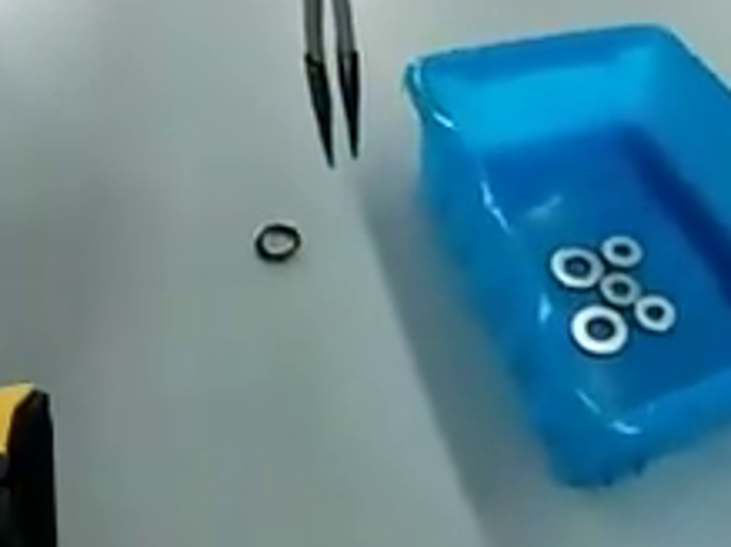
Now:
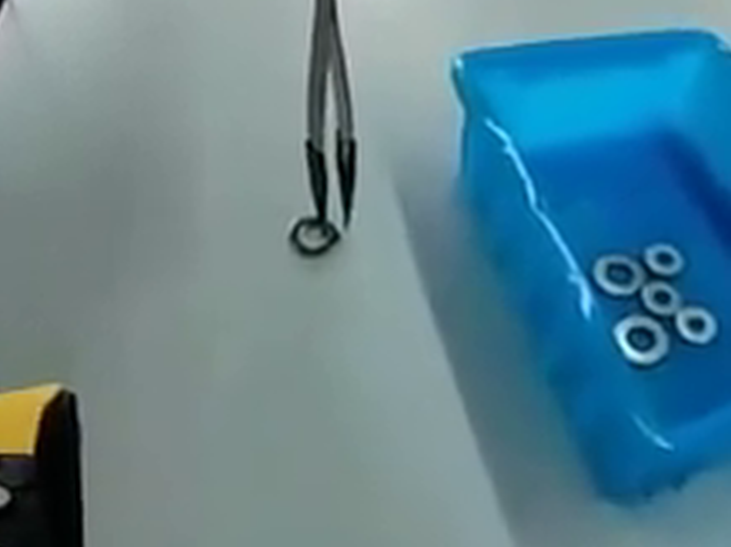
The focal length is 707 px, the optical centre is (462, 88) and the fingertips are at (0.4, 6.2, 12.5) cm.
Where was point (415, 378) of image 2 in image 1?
[380, 376]
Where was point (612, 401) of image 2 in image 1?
[571, 391]
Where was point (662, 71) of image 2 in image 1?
[616, 68]
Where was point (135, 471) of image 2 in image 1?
[115, 483]
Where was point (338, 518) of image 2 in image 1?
[308, 514]
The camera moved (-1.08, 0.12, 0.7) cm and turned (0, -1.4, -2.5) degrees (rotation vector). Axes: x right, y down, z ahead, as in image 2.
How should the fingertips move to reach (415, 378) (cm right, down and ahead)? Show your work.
In image 1: (380, 376)
Lens distortion: too large to triangulate
Estimated depth ≈ 21.1 cm
Right of the camera ≈ -1.5 cm
Down from the camera ≈ 9.2 cm
Offset = (right, down, depth) - fingertips = (-1.5, 9.2, 21.1) - (0.4, 6.2, 12.5) = (-1.9, 3.0, 8.6) cm
Between the fingers? no
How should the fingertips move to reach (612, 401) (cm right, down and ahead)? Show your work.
In image 1: (571, 391)
Lens distortion: too large to triangulate
Estimated depth ≈ 16.5 cm
Right of the camera ≈ 3.8 cm
Down from the camera ≈ 8.0 cm
Offset = (right, down, depth) - fingertips = (3.8, 8.0, 16.5) - (0.4, 6.2, 12.5) = (3.4, 1.8, 4.0) cm
Between the fingers? no
